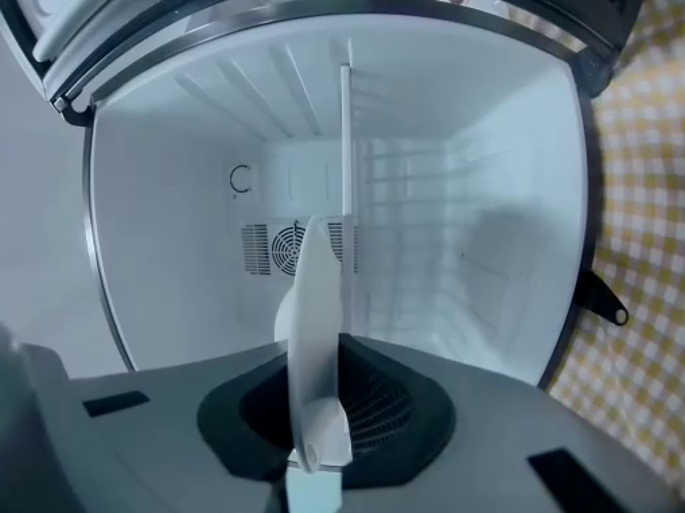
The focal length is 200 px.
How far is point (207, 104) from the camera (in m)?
0.15
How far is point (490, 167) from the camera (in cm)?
18.5
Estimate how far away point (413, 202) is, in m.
0.29
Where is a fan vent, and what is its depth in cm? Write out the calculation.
Location: (256, 252)
Opposite edges: (253, 225), (257, 274)
Span in the image = √((257 − 253)² + (274 − 225)²) = 49 px
Actual span ≈ 8.2 cm
Distance from the camera = focal length × actual span / span in the image = 200 × 8.2 / 49 = 33.5 cm
